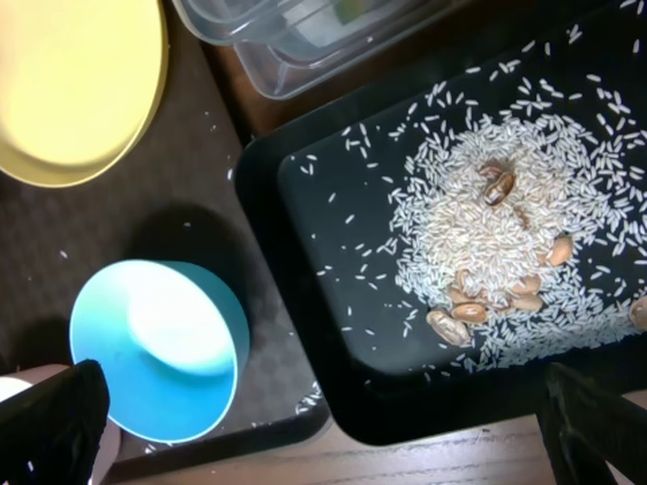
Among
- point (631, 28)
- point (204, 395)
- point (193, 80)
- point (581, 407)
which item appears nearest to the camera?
point (581, 407)

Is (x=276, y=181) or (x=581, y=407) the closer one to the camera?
(x=581, y=407)

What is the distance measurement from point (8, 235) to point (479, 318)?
357 mm

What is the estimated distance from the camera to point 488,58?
0.768ft

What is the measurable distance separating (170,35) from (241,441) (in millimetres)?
283

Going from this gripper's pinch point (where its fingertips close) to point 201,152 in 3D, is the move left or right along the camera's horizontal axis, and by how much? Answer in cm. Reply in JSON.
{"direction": "left", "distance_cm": 7.9}

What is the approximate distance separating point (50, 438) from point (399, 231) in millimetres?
213

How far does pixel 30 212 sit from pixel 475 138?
326mm

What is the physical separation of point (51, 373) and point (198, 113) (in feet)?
0.751

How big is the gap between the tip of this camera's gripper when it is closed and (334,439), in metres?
0.231

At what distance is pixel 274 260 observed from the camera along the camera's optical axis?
0.869 feet

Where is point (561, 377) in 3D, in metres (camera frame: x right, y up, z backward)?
(0.047, -0.027, -0.087)

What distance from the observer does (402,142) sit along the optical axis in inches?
9.97

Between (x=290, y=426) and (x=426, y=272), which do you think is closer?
(x=426, y=272)

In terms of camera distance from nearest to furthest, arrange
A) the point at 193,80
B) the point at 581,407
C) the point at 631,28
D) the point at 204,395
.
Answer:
the point at 581,407 < the point at 631,28 < the point at 193,80 < the point at 204,395

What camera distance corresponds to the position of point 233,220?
28.9 centimetres

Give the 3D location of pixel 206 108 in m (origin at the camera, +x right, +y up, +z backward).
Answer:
(-0.075, 0.087, -0.280)

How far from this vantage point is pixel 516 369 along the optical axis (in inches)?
10.14

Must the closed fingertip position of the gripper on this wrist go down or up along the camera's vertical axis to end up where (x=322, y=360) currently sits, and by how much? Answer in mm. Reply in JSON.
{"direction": "down", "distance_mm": 39}

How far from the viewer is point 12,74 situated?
31.1 centimetres

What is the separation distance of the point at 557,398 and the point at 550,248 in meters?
0.174

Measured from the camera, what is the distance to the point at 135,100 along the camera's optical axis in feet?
0.952

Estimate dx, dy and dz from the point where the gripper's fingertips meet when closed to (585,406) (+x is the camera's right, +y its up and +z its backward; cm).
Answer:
(4.9, 0.5, 1.6)

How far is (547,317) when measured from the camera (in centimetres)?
24.9

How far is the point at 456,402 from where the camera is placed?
0.259 meters

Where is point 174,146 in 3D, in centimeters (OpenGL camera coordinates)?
(-10.0, 6.5, -29.1)

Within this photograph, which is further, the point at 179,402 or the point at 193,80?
the point at 179,402
